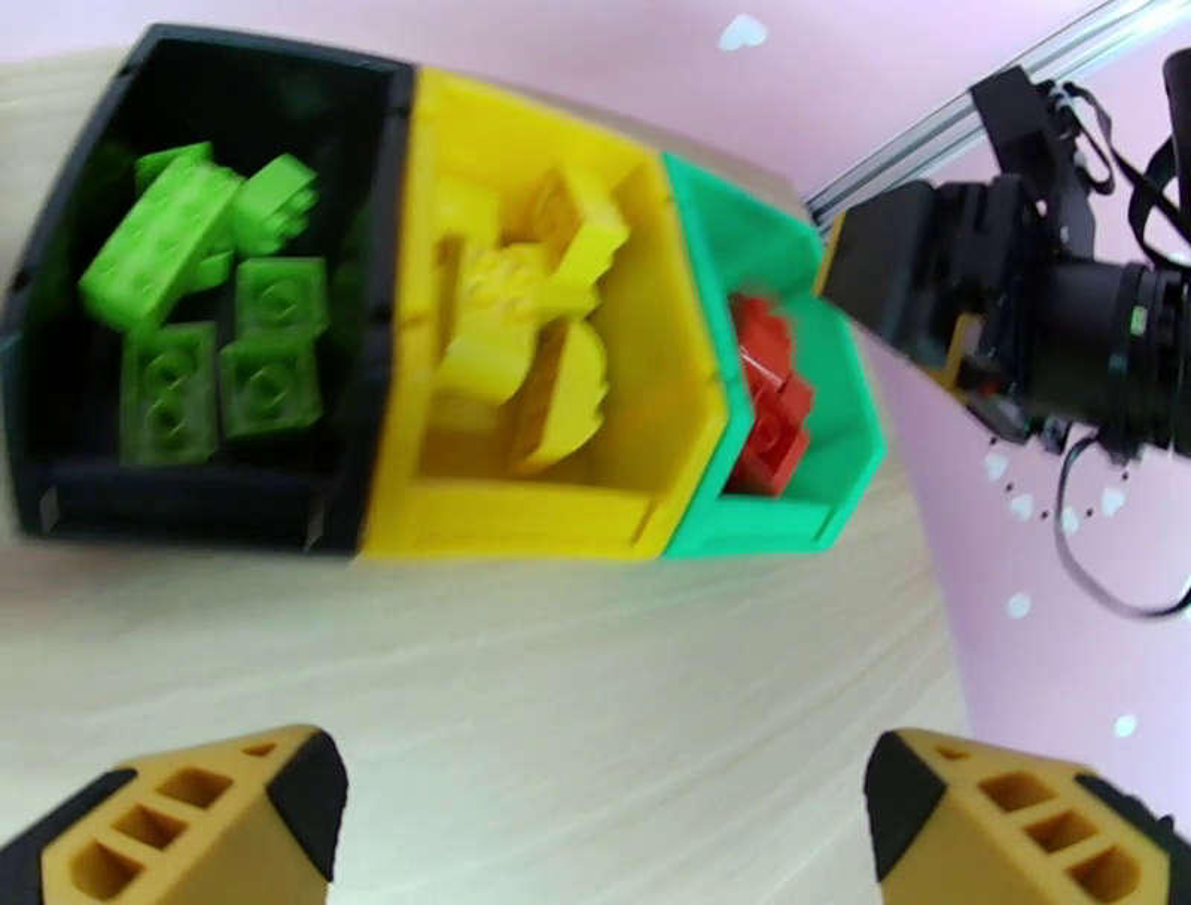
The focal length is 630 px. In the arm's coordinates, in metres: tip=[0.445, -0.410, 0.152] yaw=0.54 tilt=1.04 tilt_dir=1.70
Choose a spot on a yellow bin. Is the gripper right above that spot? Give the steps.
Yellow bin: at (448, 497)
Spot straight below the gripper: (379, 739)
Gap right in the picture ~ 0.003 m
Gap up in the picture ~ 0.076 m
Picture right, in the arm's axes = (cos(yaw), sin(yaw)) = (cos(0.54), sin(0.54)) = (0.858, 0.514)
Picture up, in the arm's axes = (-sin(yaw), cos(yaw)) = (-0.514, 0.858)
Move = gap right * picture right + gap up * picture up = 0.003 * (0.858, 0.514) + 0.076 * (-0.514, 0.858) = (-0.036, 0.067) m
Target = tip + move = (0.445, -0.410) + (-0.036, 0.067) = (0.409, -0.343) m
Distance to move = sqrt((-0.036)**2 + 0.067**2) = 0.076 m
Lined up (within 0.02 m)? 0.076 >= 0.02, so no
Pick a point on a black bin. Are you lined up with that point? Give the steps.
Black bin: at (258, 96)
Spot straight below the gripper: (379, 739)
Gap right in the picture ~ -0.109 m
Gap up in the picture ~ 0.212 m
Picture right, in the arm's axes = (cos(yaw), sin(yaw)) = (cos(0.54), sin(0.54)) = (0.858, 0.514)
Picture up, in the arm's axes = (-sin(yaw), cos(yaw)) = (-0.514, 0.858)
Move = gap right * picture right + gap up * picture up = -0.109 * (0.858, 0.514) + 0.212 * (-0.514, 0.858) = (-0.202, 0.126) m
Target = tip + move = (0.445, -0.410) + (-0.202, 0.126) = (0.243, -0.284) m
Distance to move = sqrt((-0.202)**2 + 0.126**2) = 0.238 m
Lined up (within 0.02 m)? 0.238 >= 0.02, so no
